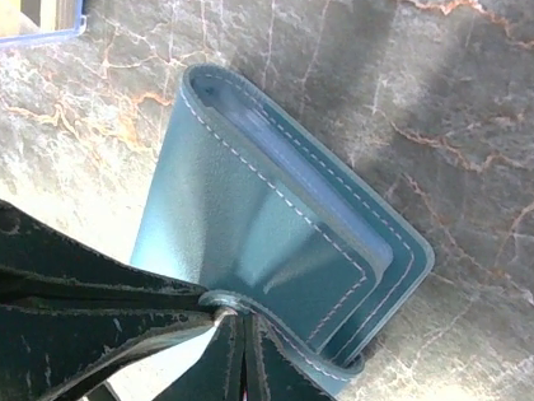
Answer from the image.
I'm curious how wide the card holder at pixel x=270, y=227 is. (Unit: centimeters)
5.1 cm.

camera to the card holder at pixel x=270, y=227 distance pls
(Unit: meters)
0.137 m.

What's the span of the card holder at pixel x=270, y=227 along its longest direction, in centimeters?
7.5 cm.

